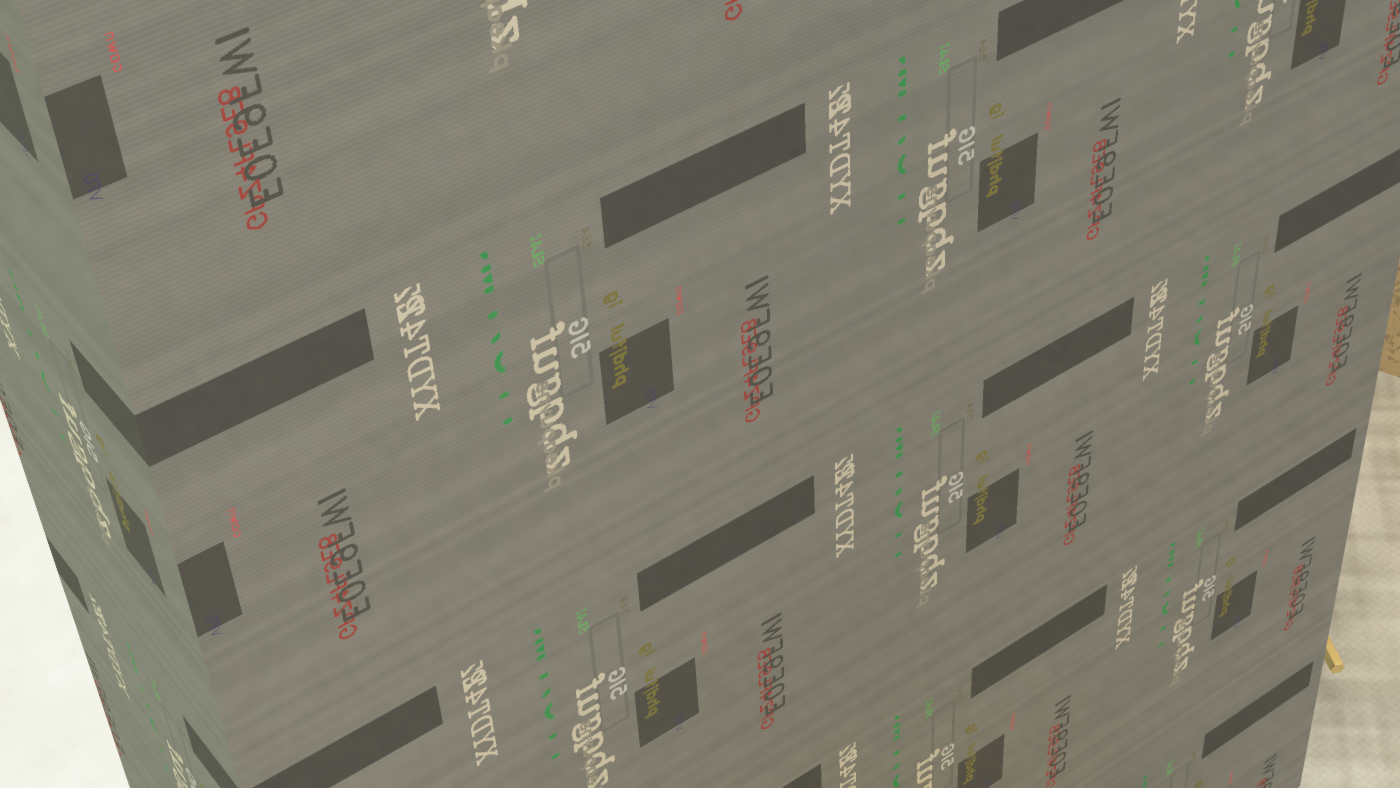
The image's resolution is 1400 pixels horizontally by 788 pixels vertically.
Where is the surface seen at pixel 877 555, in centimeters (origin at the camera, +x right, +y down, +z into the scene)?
(2.5, 2.3, 32.5)

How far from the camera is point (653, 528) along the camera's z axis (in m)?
0.291

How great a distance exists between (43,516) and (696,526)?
0.086 meters

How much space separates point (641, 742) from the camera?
0.313m

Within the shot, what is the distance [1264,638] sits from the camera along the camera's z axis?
41.6cm

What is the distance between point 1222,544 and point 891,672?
7.6cm

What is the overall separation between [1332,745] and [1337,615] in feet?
0.123

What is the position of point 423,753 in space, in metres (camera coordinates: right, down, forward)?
(-0.035, 0.045, 0.286)

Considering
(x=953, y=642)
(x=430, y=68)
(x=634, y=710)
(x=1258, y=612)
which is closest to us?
(x=430, y=68)

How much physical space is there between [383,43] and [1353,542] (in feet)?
1.138

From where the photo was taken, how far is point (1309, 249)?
1.163 feet

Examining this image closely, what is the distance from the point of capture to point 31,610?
4.827 feet

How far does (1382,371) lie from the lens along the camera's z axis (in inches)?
21.95

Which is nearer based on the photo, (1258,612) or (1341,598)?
(1258,612)

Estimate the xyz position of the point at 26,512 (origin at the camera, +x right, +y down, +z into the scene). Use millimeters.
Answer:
(-457, 80, 1542)

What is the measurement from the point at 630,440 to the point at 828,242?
1.37 inches

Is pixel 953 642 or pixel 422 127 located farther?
pixel 953 642

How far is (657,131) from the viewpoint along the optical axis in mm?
254

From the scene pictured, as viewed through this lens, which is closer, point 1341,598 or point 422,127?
point 422,127

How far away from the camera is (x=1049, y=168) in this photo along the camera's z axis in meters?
0.302

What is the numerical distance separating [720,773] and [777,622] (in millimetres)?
27

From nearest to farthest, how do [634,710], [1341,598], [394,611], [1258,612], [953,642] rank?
[394,611], [634,710], [953,642], [1258,612], [1341,598]

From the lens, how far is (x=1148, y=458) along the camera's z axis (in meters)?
0.357
